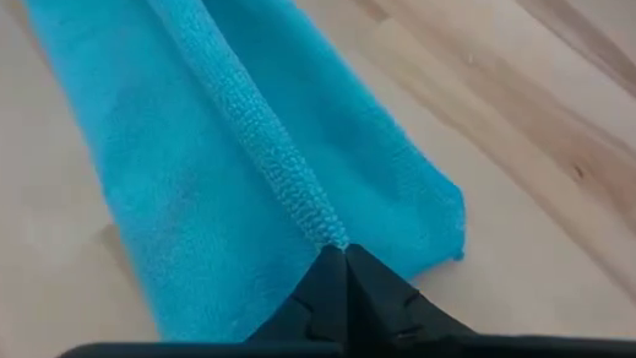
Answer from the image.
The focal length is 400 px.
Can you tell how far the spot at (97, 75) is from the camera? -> 165 millimetres.
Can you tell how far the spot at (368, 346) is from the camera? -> 72 millimetres.
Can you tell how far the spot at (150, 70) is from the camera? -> 163 millimetres.
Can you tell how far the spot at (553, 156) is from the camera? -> 158 millimetres.
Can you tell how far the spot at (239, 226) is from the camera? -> 142 millimetres.
